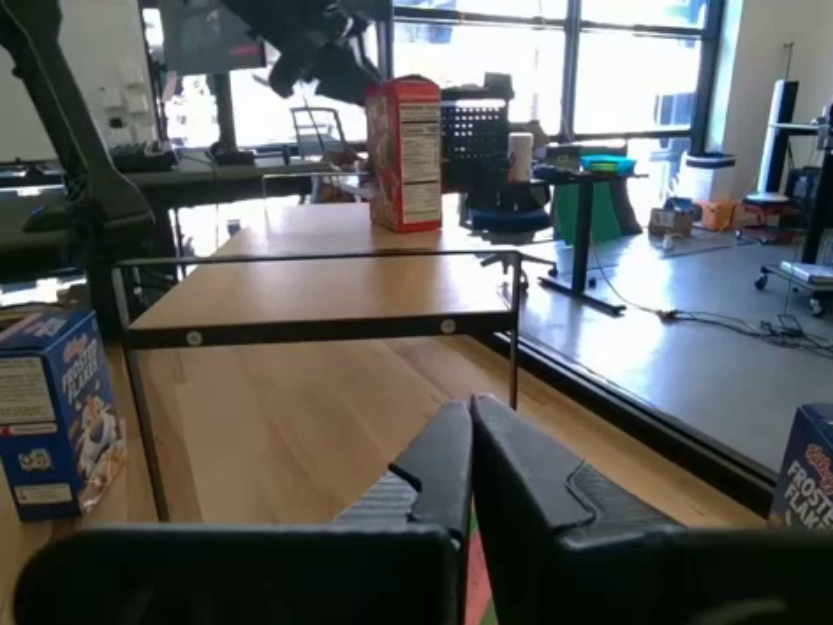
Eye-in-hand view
Does the gripper move toward the box @ (x=43, y=372) when it travels right? Return a boolean.
=> false
Which way, left or right, should the box @ (x=43, y=372) be dragged across the image to reach the black frame rail @ (x=476, y=324)?
=> right
